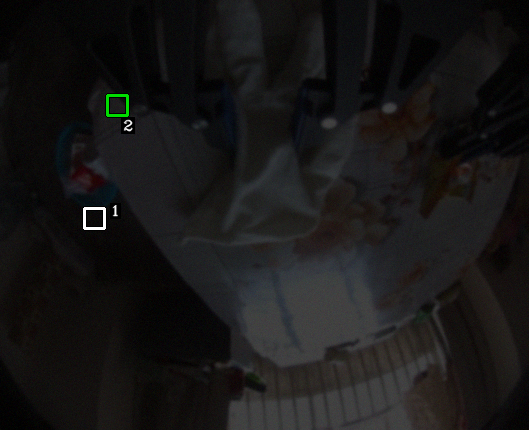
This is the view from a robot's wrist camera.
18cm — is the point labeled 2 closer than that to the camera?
yes
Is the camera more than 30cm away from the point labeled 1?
yes
